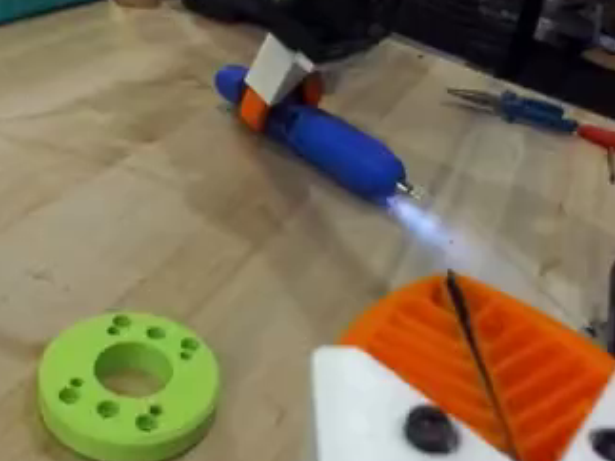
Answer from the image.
(1) If I'm looking through this camera, how far away is the spot at 307,153?
Solution: Looks like 63.9 centimetres.
(2) What's the distance to the spot at 240,290 from the camera position?
Solution: Its depth is about 47.9 centimetres.
(3) How far back from the lens is the spot at 278,73?
Solution: Looks like 60.6 centimetres.
